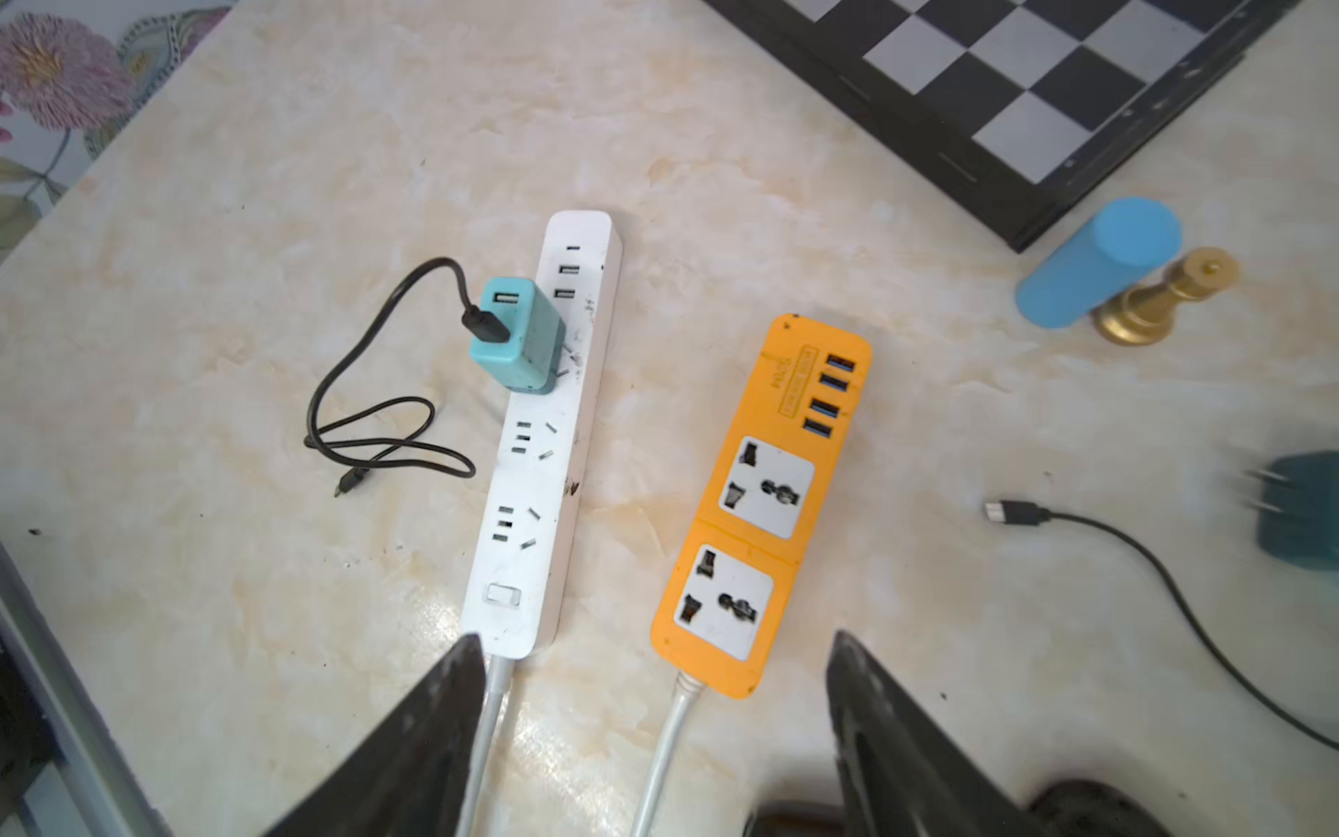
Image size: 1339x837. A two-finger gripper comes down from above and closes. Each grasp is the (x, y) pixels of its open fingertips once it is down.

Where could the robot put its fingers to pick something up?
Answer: [[697, 465], [834, 528]]

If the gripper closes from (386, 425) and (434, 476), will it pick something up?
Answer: No

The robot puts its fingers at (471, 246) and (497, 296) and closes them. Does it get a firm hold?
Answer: No

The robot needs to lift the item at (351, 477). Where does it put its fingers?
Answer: [[375, 344], [399, 379]]

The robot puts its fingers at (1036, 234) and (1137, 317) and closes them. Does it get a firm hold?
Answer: Yes

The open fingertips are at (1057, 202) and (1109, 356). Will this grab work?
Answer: Yes

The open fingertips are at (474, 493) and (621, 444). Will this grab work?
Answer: Yes

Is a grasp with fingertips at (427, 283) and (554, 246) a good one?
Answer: No

